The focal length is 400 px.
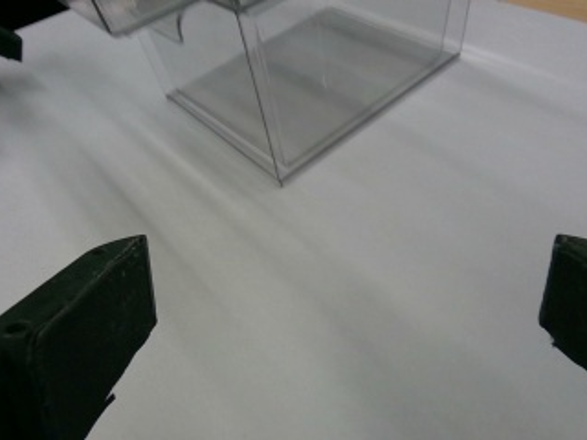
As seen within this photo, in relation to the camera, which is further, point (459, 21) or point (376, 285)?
point (459, 21)

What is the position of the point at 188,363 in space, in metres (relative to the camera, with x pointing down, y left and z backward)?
(0.068, 0.050, -0.190)

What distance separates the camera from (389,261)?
208 millimetres

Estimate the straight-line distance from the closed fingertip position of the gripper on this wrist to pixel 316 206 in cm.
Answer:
12.8

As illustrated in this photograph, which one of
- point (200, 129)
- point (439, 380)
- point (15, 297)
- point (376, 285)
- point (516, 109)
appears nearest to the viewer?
point (439, 380)

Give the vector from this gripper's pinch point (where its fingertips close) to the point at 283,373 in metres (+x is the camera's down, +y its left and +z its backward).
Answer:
(0.063, 0.018, -0.068)

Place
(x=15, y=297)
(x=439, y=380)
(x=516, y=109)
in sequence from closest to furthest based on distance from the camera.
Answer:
(x=439, y=380) < (x=15, y=297) < (x=516, y=109)

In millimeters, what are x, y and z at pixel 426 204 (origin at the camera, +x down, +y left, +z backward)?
(-9, -77, -227)

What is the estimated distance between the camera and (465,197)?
0.227 m

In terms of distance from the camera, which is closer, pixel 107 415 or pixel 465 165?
pixel 107 415

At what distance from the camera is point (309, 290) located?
0.204 meters

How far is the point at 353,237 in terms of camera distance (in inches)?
8.70

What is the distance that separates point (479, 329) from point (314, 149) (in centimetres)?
14.7

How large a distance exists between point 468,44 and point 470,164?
0.143m

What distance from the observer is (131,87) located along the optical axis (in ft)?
1.188

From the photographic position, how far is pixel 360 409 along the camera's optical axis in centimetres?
16.5

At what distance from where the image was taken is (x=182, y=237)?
24.0 cm

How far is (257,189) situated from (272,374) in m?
0.118

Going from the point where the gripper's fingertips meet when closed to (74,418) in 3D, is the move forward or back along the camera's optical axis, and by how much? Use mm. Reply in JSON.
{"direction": "back", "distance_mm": 46}

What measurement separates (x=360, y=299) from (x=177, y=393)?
0.095 m

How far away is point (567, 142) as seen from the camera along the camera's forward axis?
24.1 centimetres

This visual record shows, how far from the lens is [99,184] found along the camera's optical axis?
28.3 centimetres

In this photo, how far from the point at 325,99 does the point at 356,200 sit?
0.214 feet

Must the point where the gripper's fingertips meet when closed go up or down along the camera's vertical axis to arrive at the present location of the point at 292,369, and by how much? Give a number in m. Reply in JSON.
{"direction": "down", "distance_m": 0.061}

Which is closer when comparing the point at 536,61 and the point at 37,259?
the point at 37,259

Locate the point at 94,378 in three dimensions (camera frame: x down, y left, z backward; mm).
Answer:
(28, 35, -70)

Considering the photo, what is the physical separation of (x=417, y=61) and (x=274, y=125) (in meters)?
0.135
